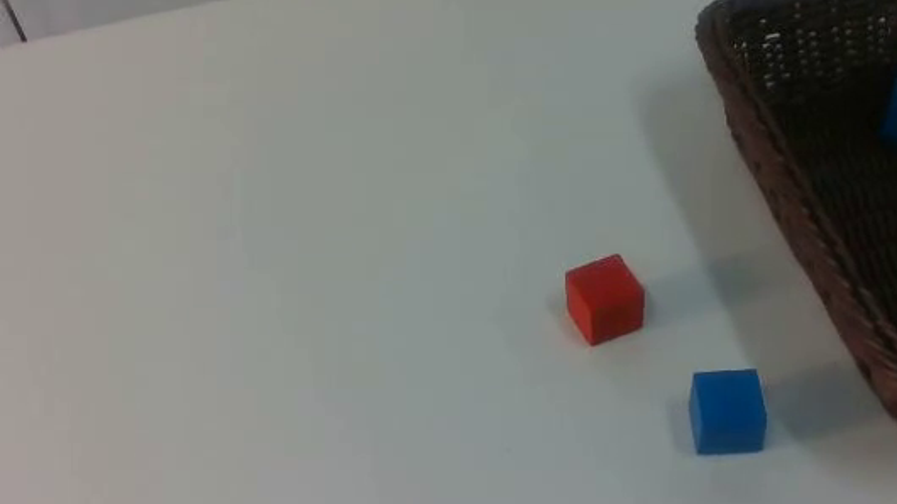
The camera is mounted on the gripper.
Q: In a horizontally flipped print of this photo, which half, left or right, should you tell a friend to check for the small blue cube at 728,410?
A: left
B: right
A: A
Q: Drag the small blue cube at 728,410 horizontally toward the nearest side edge of the frame. Which of its sides is at the front, right or left?
A: left
B: right
A: B
